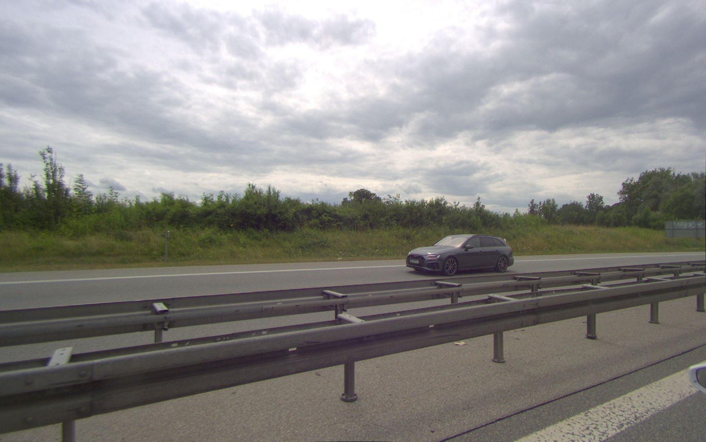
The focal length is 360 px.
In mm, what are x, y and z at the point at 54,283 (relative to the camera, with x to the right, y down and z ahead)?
(-7546, 1437, 9088)

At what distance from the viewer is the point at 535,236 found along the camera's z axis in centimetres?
3336

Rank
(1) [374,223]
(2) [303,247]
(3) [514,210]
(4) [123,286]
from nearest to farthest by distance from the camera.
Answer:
(4) [123,286]
(2) [303,247]
(1) [374,223]
(3) [514,210]

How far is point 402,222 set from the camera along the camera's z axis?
28.0 meters

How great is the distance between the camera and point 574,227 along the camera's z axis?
40.0m

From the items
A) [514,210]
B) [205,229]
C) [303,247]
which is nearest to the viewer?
[205,229]

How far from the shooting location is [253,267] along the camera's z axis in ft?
42.5

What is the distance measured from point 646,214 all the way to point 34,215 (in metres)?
71.9

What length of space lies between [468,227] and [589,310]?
2634cm

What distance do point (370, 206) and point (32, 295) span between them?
20992 mm

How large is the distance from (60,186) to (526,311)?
73.1 feet

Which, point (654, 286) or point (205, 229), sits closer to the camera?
point (654, 286)

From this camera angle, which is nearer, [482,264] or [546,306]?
[546,306]

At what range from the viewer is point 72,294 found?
7.87 meters

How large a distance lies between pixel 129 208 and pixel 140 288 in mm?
12086

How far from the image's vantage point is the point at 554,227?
1397 inches

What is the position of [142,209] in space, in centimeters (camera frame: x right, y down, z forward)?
(-1122, -73, 1904)

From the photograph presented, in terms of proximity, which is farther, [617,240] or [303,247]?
[617,240]

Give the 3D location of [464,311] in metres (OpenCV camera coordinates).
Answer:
(1.02, 0.79, 3.39)

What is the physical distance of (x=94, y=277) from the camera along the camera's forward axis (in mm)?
9964

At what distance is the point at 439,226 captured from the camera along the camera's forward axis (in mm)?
28133

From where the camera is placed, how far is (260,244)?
19577 millimetres

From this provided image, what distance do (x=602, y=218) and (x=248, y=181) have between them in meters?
48.3
